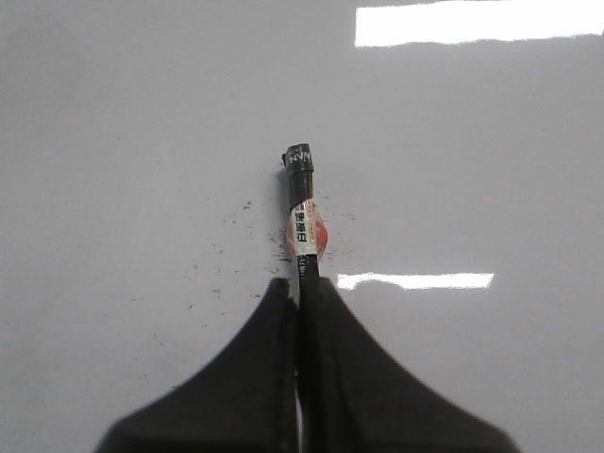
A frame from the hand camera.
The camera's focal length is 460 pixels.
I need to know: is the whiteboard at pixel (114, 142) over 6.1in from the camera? yes
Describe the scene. A slim black marker with a white label band stands out against a pale grey, glossy surface. A round reddish-orange patch and small dark specks are behind it, and blurry dark gripper parts rise from the bottom edge. Bright white reflections or lights show at the upper right and right of centre.
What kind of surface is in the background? It is a smooth, pale grey surface with bright patches and small dark marks.
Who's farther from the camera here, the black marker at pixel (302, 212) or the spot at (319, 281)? black marker at pixel (302, 212)
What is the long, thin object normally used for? Writing or drawing
